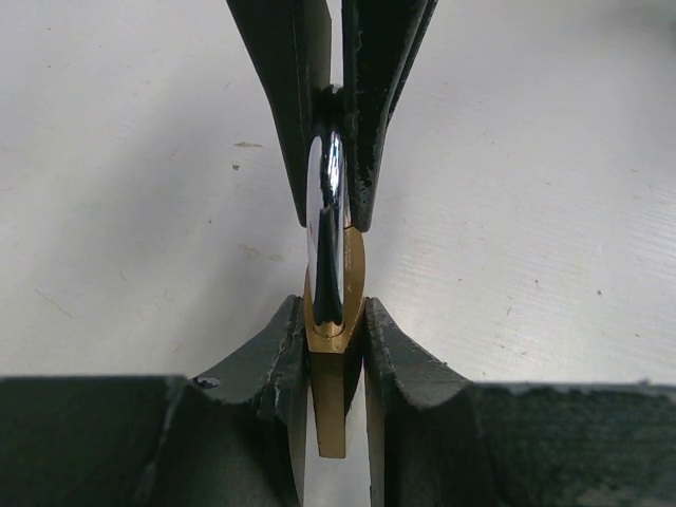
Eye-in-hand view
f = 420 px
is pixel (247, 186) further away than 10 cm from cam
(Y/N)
Y

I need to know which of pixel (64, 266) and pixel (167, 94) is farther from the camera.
I think pixel (167, 94).

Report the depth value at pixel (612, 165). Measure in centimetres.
Somewhere near 22.8 cm.

